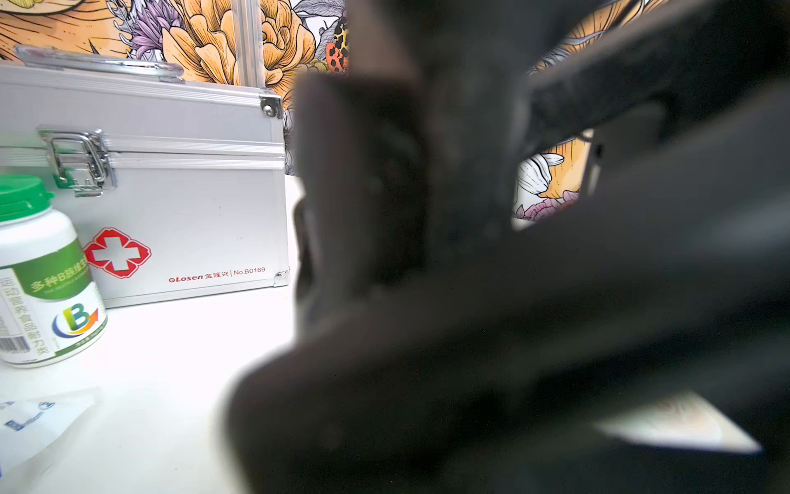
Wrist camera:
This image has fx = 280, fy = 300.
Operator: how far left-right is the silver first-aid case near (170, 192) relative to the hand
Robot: Left by 0.164 m
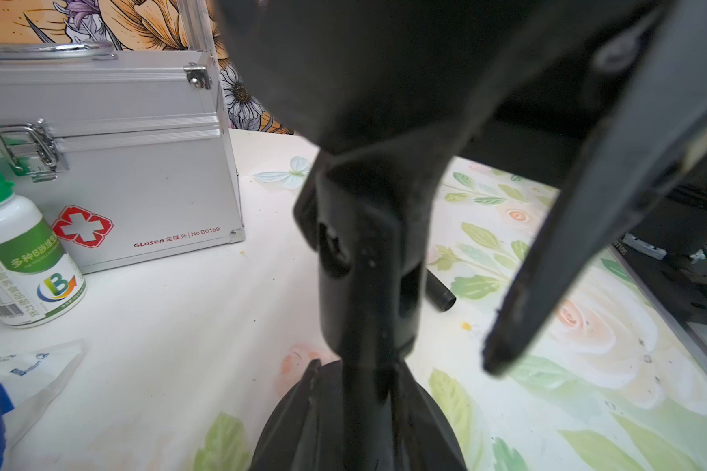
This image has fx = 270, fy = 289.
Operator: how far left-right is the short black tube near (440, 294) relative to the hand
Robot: Right by 0.071 m
